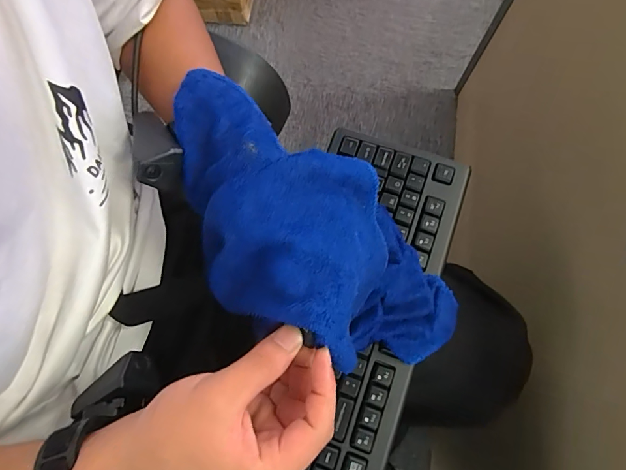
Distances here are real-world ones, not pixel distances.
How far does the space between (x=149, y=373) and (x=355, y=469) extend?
19.5 centimetres

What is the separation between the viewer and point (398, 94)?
1094 millimetres

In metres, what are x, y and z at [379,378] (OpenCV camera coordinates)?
(0.060, 0.130, 0.373)

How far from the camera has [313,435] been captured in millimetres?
226

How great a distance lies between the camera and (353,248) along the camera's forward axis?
26.5 cm

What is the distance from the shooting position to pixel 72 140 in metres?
0.237

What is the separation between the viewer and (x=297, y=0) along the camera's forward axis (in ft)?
3.835

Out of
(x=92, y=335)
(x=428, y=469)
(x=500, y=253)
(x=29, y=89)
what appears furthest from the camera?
(x=500, y=253)

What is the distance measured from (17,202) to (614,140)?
1.076 m

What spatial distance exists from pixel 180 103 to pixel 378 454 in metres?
0.328

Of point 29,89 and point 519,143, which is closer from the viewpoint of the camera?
point 29,89

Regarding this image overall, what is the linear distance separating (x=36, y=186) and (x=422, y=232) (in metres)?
0.321

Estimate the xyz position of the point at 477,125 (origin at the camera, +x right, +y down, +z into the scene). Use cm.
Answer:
(43.4, -28.8, 110.2)

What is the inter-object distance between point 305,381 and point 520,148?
1.013 metres

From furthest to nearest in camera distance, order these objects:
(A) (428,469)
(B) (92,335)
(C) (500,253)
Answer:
(C) (500,253)
(A) (428,469)
(B) (92,335)

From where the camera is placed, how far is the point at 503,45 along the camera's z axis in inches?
37.79

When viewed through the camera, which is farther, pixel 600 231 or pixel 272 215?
pixel 600 231

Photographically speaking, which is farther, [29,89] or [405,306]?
[405,306]

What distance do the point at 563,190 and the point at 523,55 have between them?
13.19 inches

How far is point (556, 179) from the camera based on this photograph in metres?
1.032

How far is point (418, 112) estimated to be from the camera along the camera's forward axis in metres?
1.091

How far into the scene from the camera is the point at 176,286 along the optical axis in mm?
401

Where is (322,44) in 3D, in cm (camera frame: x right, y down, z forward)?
(2.5, -51.6, 111.7)
